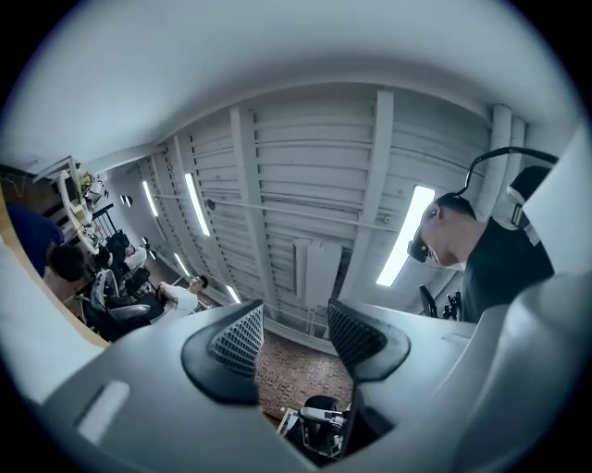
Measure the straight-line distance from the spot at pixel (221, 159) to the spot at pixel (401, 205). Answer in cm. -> 303.3 cm
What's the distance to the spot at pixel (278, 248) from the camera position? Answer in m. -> 2.832 m
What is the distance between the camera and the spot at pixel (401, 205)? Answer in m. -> 1.541 m
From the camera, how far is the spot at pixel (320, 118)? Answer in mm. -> 1402 mm
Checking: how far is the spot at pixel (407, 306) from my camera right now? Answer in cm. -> 228.1 cm
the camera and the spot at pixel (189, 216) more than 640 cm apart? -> No
